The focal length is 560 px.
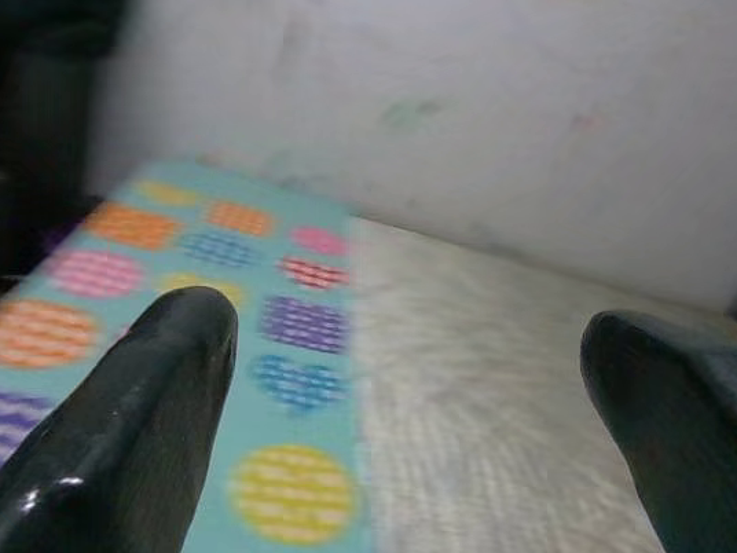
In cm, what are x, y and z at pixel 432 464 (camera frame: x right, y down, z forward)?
(7.7, 22.6, 66.8)

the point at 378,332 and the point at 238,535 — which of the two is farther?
the point at 378,332

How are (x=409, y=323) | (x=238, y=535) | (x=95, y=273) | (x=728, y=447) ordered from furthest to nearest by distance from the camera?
(x=409, y=323)
(x=95, y=273)
(x=238, y=535)
(x=728, y=447)

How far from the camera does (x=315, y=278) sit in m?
1.007

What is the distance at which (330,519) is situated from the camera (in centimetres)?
55.1

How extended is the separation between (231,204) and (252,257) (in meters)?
0.220

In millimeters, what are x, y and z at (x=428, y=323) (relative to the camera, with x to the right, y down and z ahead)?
(106, 84, 988)

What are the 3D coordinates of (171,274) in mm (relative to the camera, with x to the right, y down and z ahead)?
(-301, -3, 858)

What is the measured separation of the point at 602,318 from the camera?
0.098 meters

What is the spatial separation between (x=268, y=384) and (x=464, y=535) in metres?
0.292

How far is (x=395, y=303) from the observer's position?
40.12 inches

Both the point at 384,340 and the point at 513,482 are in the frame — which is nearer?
the point at 513,482

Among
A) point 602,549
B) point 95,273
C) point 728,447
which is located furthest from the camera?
point 95,273

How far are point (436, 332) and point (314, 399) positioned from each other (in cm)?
32.7

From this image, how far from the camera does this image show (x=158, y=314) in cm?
8.6

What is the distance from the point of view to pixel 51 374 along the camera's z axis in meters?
0.611

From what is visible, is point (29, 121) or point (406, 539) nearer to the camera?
point (406, 539)

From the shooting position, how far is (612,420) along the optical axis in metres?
0.093

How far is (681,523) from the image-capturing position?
2.90 inches

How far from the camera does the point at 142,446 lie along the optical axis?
0.205 feet

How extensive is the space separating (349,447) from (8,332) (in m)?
0.415

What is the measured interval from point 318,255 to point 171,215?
0.916 feet

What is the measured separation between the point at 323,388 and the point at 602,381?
0.660m
